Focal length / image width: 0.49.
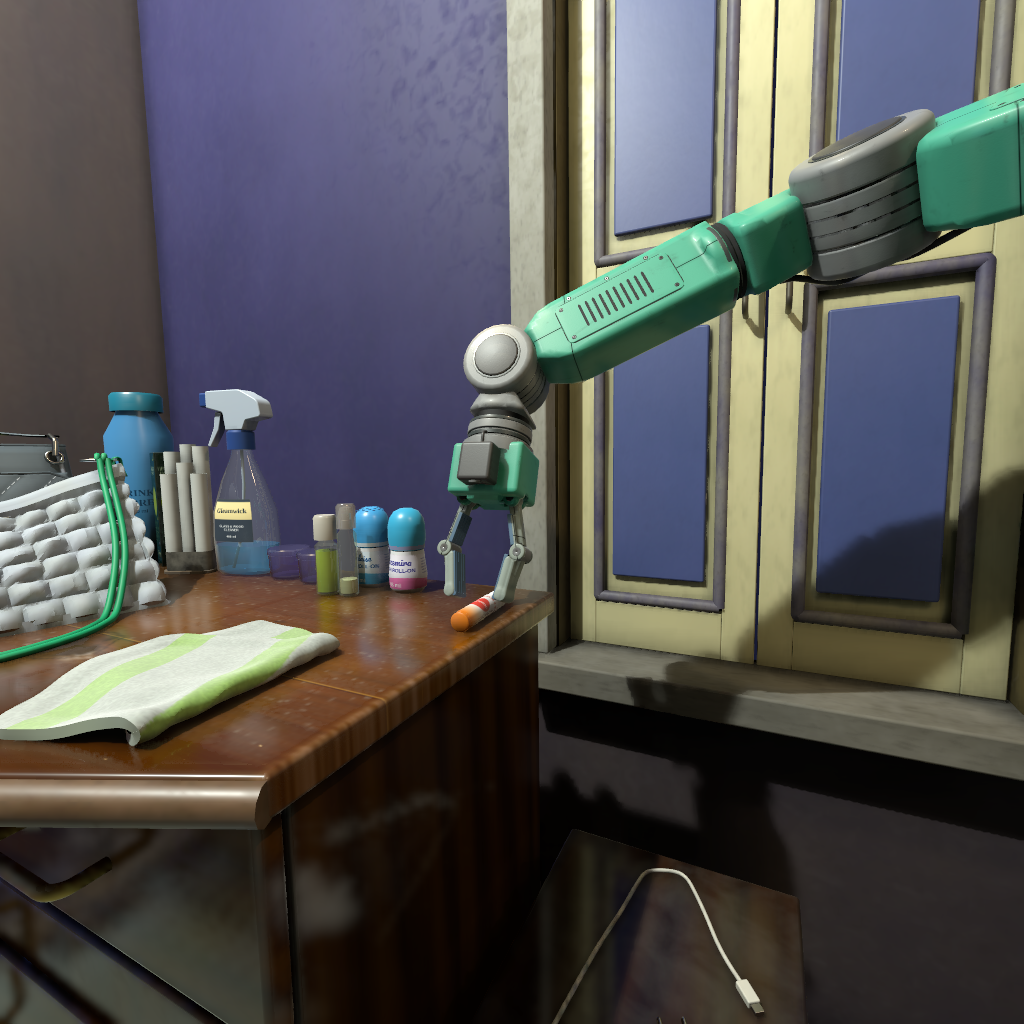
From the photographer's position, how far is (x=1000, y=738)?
57.0cm

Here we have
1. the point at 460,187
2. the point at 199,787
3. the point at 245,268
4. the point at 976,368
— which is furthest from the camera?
the point at 245,268

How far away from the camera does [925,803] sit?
2.178ft

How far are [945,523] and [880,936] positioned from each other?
0.56 meters

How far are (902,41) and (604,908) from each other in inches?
40.79

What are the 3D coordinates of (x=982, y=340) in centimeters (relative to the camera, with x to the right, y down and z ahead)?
(55.4, -20.2, 61.9)

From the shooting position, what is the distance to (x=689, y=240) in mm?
478

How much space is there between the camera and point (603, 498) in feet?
2.77

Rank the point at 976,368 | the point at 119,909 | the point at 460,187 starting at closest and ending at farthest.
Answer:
1. the point at 119,909
2. the point at 976,368
3. the point at 460,187

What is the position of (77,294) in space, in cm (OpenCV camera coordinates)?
(-88.9, -44.5, 107.6)

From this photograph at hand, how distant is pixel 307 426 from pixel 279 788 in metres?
0.91

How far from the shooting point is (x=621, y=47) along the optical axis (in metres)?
0.77

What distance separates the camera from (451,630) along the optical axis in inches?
18.13

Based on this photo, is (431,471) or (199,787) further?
(431,471)

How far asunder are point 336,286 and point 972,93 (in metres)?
0.95

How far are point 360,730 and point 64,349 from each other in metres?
1.20

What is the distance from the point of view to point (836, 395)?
0.69 metres

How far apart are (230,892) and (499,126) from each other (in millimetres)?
980

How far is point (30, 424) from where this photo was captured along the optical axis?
1.01m

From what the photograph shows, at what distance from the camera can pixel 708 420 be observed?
30.47 inches

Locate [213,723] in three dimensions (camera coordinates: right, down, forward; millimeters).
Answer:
(-172, 122, 302)

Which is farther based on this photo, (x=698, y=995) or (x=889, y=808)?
(x=889, y=808)

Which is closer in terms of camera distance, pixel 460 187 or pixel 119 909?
pixel 119 909
